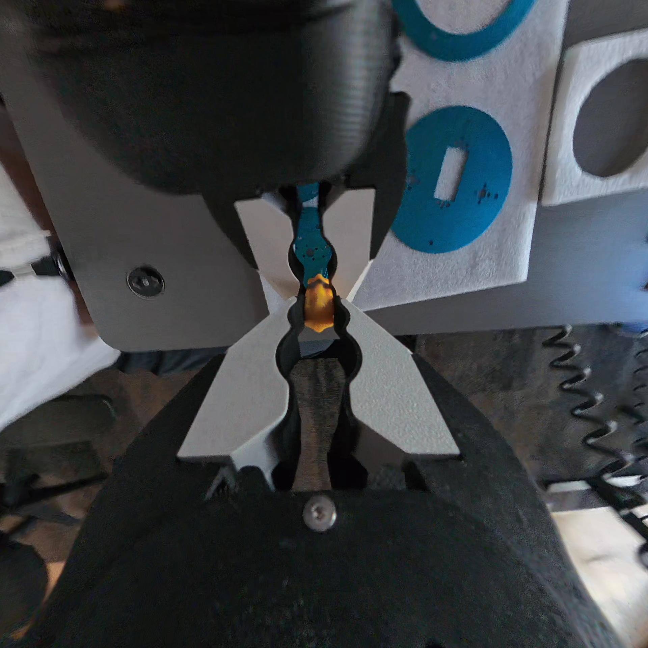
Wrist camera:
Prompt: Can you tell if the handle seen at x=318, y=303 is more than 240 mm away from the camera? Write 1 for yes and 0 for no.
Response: 0

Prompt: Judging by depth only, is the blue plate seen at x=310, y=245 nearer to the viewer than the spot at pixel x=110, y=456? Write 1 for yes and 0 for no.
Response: 1

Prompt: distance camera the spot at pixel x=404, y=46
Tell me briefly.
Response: The spot at pixel x=404, y=46 sits about 209 mm away.

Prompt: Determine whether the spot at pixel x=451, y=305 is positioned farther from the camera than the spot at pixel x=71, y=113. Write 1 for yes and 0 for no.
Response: 1

